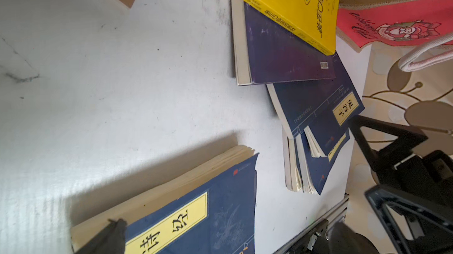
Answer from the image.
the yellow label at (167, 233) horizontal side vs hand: Left
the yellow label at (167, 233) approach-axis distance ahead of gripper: 0.055 metres
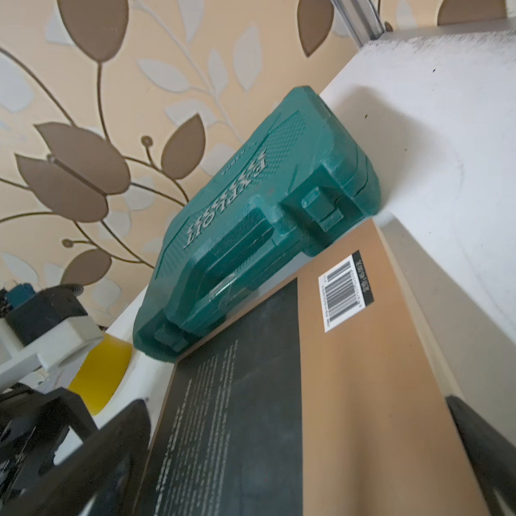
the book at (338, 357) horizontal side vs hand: Right
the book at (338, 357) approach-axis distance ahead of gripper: 0.038 metres
